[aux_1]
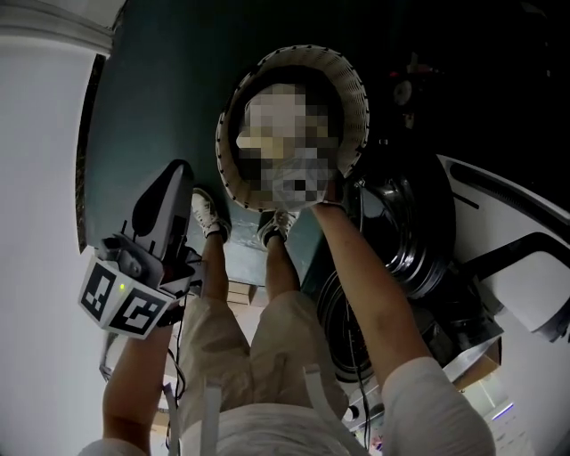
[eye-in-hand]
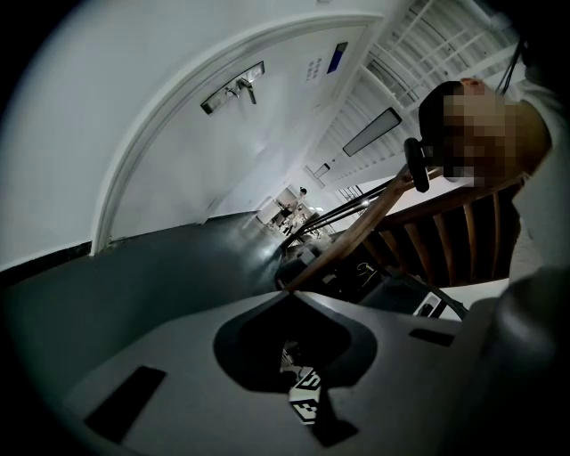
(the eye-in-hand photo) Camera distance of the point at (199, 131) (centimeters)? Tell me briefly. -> Roughly 48.7 cm from the viewpoint.
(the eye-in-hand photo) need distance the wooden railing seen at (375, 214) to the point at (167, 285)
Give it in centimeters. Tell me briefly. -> About 183.9 cm, straight-line.
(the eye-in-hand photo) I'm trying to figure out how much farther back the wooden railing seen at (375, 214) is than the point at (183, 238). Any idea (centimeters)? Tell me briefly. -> 31.8 cm more distance.
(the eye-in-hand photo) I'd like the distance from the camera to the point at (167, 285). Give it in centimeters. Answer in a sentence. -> The point at (167, 285) sits about 58.2 cm away.
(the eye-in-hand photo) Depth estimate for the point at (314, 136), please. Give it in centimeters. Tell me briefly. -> Somewhere near 223.7 cm.
